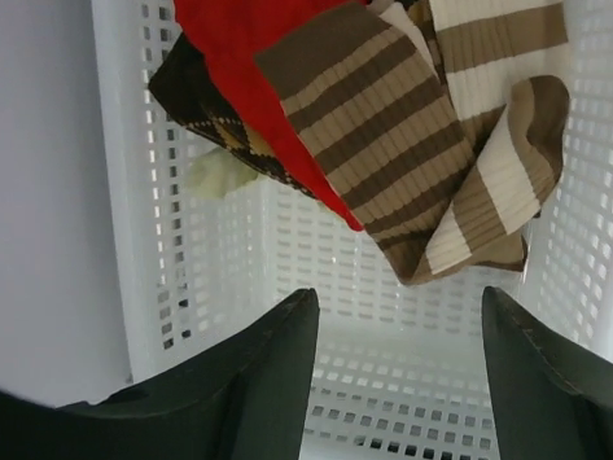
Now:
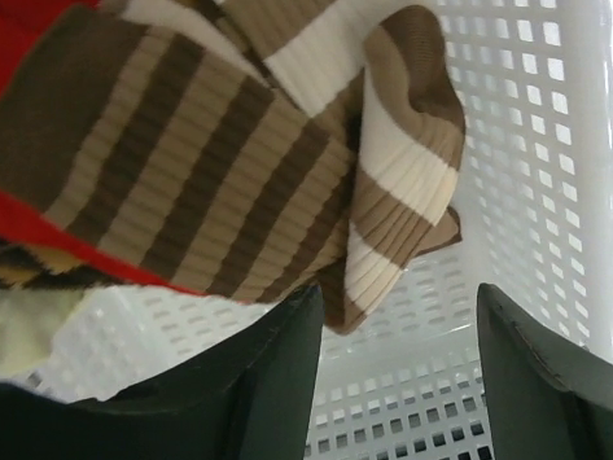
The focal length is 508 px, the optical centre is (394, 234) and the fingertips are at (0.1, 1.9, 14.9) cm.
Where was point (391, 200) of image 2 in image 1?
[486, 195]
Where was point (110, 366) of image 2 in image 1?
[236, 243]
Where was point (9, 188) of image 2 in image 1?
[273, 81]
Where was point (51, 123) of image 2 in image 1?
[313, 54]
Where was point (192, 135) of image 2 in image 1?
[385, 95]
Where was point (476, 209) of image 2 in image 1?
[543, 249]
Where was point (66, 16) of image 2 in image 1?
[346, 4]
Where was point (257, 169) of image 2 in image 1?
[411, 134]
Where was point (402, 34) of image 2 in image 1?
[540, 89]
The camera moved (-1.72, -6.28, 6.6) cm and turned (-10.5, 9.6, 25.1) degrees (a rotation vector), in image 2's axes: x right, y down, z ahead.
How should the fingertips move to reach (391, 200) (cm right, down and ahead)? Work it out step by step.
Same point in image 1: (486, 195)
Lens distortion: small
With the camera's turn undone = (486, 195) rotated by (10.5, -9.6, -25.1) degrees = (358, 85)
Disparity in y = 85 - 200 = -115 px
Pixels from centre = 85 - 234 = -149 px
Depth = (focal length * move down - pixels from centre * move ahead) / disparity = (508 * (-6.28) - (-149) * 6.6) / (-115) = (-3190.24 - (-983.4)) / (-115) = -2206.84 / (-115) = 19.2 cm
Right of the camera = (x - centre x) * depth / focal length = (391 - 394) * 19.2 / 508 = -0.1 cm
Down from the camera = (y - centre y) * depth / focal length = (200 - 234) * 19.2 / 508 = -1.3 cm
Offset = (right, down, depth) - fingertips = (-0.1, -1.3, 19.2) - (0.1, 1.9, 14.9) = (-0.2, -3.2, 4.3) cm
Would closing now pinch that exact spot? no
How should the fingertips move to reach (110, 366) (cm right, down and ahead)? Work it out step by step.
Same point in image 1: (236, 243)
Lens distortion: small
With the camera's turn undone = (236, 243) rotated by (10.5, -9.6, -25.1) degrees = (139, 240)
Disparity in y = 240 - 366 = -126 px
Pixels from centre = 240 - 234 = 6 px
Depth = (focal length * move down - pixels from centre * move ahead) / disparity = (508 * (-6.28) - 6 * 6.6) / (-126) = (-3190.24 - 39.6) / (-126) = -3229.84 / (-126) = 25.6 cm
Right of the camera ~ -14.5 cm
Down from the camera ~ 6.7 cm
Offset = (right, down, depth) - fingertips = (-14.5, 6.7, 25.6) - (0.1, 1.9, 14.9) = (-14.6, 4.8, 10.7) cm
Would closing now pinch that exact spot? no
